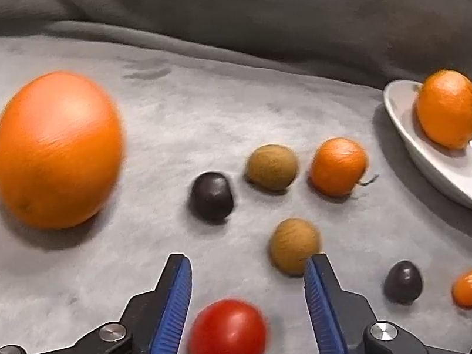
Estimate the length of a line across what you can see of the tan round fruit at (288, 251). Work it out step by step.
Actual span ≈ 2.7 cm
Edges: (277, 268), (309, 222)
Apparent span = √((309 - 277)² + (268 - 222)²) = 56 px
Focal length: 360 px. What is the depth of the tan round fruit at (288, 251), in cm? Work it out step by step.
Distance from the camera = focal length · actual span / apparent span = 360 · 2.7 / 56 = 17.4 cm
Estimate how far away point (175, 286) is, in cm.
10.4
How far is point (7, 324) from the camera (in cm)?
11.2
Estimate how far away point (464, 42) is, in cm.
33.4
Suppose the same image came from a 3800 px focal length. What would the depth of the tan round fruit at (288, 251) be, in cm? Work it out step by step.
Distance from the camera = focal length · actual span / apparent span = 3800 · 2.7 / 56 = 183.2 cm
